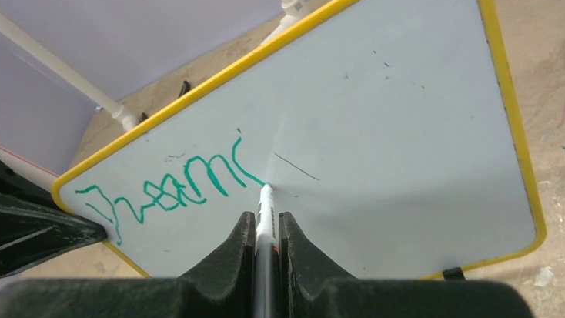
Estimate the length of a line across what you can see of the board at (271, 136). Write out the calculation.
Actual size ~ 22.6 cm
Edges: (122, 136), (523, 136)
Size in pixels = 523 - 122 = 401 px
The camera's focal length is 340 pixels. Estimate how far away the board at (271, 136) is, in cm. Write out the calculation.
Depth = focal length * actual size / size in pixels = 340 * 22.6 / 401 = 19.2 cm
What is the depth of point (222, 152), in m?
0.202
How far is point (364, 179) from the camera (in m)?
0.198
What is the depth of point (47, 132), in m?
0.818
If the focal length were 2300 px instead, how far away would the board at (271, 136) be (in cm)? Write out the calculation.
Depth = focal length * actual size / size in pixels = 2300 * 22.6 / 401 = 129.6 cm
